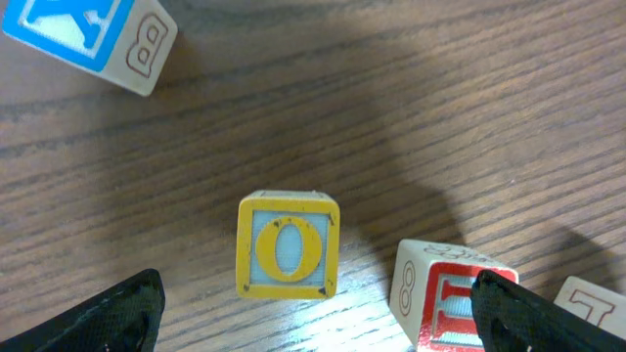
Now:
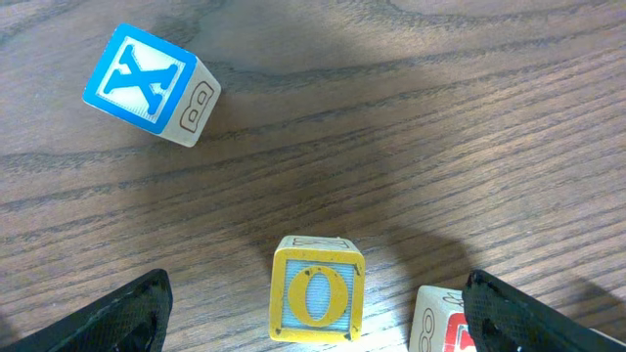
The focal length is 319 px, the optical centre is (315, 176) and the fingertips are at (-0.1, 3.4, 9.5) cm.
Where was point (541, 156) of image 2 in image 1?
[527, 101]
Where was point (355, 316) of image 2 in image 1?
[330, 269]
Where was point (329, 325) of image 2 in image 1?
[302, 279]
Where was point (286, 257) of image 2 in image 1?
[252, 208]
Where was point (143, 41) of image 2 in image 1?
out of view
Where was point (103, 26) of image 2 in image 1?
out of view
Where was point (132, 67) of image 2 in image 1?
out of view
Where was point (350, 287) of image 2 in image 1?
[324, 239]
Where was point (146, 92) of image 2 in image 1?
[80, 22]
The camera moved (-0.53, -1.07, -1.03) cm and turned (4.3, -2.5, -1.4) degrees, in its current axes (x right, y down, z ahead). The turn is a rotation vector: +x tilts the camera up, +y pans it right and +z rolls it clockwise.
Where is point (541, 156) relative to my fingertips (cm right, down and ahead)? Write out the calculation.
Match in image 1: (527, 101)
Lens distortion: small
With the camera's turn undone = (527, 101) rotated by (-4.3, 2.5, 1.4) degrees = (546, 129)
Parallax in y = 129 - 156 = -27 px
Pixels from centre = 129 - 176 = -47 px
Depth = (focal length · move down - pixels from centre · move ahead) / parallax = (319 · (-1.07) - (-47) · (-1.03)) / (-27) = (-341.33 - 48.41) / (-27) = -389.74 / (-27) = 14.4 cm
Right of the camera = (x - centre x) · depth / focal length = (541 - 315) · 14.4 / 319 = 10.2 cm
Down from the camera = (y - centre y) · depth / focal length = (156 - 176) · 14.4 / 319 = -0.9 cm
Offset = (right, down, depth) - fingertips = (10.2, -0.9, 14.4) - (-0.1, 3.4, 9.5) = (10.3, -4.3, 4.9) cm
Between the fingers? no
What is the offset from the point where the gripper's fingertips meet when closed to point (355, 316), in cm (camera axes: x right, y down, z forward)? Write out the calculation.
Match in image 1: (330, 269)
Lens distortion: small
With the camera's turn undone = (330, 269) rotated by (-4.3, 2.5, 1.4) degrees = (342, 296)
Parallax in y = 296 - 316 = -20 px
Pixels from centre = 296 - 176 = 120 px
Depth = (focal length · move down - pixels from centre · move ahead) / parallax = (319 · (-1.07) - 120 · (-1.03)) / (-20) = (-341.33 - (-123.6)) / (-20) = -217.73 / (-20) = 10.9 cm
Right of the camera = (x - centre x) · depth / focal length = (355 - 315) · 10.9 / 319 = 1.4 cm
Down from the camera = (y - centre y) · depth / focal length = (316 - 176) · 10.9 / 319 = 4.8 cm
Offset = (right, down, depth) - fingertips = (1.4, 4.8, 10.9) - (-0.1, 3.4, 9.5) = (1.5, 1.4, 1.4) cm
Between the fingers? maybe
